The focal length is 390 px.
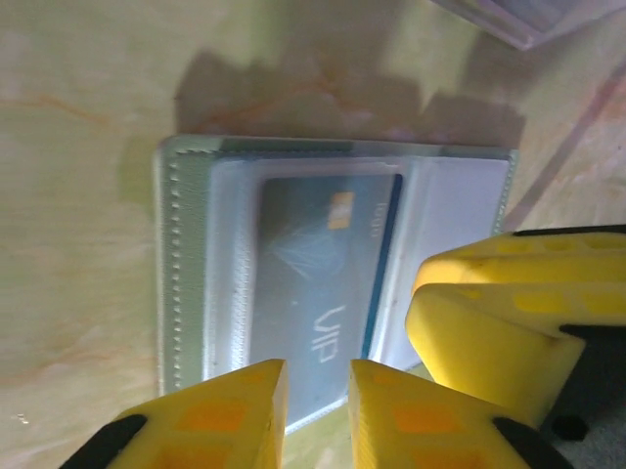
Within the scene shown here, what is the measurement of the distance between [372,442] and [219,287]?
58mm

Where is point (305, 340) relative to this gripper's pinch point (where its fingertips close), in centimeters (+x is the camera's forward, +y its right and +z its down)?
(2.9, -0.3, 0.5)

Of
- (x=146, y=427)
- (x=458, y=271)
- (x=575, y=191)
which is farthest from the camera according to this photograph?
(x=575, y=191)

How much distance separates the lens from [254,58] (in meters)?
0.093

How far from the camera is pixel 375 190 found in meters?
0.121

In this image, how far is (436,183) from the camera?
141 millimetres

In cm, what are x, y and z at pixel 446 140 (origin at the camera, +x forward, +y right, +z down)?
(14.8, 5.2, -3.6)

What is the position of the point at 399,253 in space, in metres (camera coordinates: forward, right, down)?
(0.141, 0.032, 0.007)

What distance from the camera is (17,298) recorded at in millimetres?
79

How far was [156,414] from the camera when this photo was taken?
0.065 meters

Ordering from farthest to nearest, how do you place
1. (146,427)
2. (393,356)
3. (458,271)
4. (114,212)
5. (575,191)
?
1. (575,191)
2. (393,356)
3. (458,271)
4. (114,212)
5. (146,427)

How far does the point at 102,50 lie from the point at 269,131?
0.041 m

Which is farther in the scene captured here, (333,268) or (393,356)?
(393,356)

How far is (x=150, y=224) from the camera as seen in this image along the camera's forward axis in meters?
0.091

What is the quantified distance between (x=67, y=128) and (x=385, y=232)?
0.094 meters

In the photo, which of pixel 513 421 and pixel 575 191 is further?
pixel 575 191

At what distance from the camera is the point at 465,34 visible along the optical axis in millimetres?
135

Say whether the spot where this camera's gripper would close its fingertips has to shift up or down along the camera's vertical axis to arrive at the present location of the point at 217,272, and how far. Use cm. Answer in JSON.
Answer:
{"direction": "up", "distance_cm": 2.0}

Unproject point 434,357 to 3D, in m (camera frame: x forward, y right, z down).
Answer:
(0.094, 0.030, 0.030)

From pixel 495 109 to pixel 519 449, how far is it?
143mm

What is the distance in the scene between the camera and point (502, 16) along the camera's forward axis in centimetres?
14.2

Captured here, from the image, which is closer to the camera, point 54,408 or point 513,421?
point 513,421

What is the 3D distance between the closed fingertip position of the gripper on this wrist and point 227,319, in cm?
2.9

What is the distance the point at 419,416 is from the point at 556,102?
191mm

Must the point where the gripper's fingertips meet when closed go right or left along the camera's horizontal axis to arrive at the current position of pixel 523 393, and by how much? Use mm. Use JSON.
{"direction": "right", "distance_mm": 40}

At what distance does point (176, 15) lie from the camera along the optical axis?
80 mm

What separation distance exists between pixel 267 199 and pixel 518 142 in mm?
142
